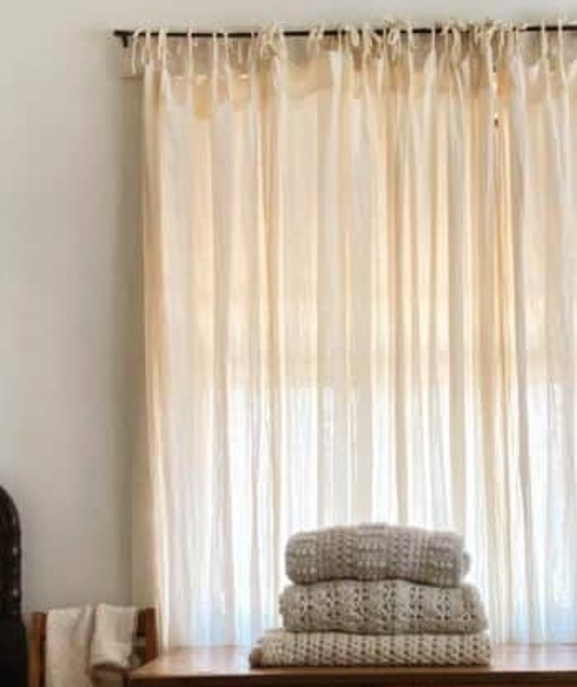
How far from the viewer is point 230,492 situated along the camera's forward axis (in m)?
3.07

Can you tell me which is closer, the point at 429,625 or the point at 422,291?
the point at 429,625

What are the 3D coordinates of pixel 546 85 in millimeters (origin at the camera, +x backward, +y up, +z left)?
(-3123, 674, -673)

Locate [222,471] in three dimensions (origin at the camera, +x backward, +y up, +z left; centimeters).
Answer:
(-307, -33, 17)

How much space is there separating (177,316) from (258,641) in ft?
2.90

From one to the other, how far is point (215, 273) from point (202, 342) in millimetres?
182

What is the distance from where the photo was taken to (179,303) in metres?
3.12

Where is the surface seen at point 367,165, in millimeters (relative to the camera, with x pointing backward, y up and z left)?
(-3130, 460, -207)

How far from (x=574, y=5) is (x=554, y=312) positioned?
2.76ft

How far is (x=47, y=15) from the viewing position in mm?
3298

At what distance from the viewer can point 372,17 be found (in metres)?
3.23

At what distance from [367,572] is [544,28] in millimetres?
1501

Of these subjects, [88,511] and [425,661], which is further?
[88,511]

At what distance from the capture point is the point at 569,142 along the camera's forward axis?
3.10 meters

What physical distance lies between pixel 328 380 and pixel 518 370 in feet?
1.59

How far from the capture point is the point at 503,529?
3005 mm

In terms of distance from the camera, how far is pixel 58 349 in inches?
127

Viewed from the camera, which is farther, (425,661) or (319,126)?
(319,126)

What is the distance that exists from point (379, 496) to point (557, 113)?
1097mm

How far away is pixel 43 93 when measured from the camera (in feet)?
10.8

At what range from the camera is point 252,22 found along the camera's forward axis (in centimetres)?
325
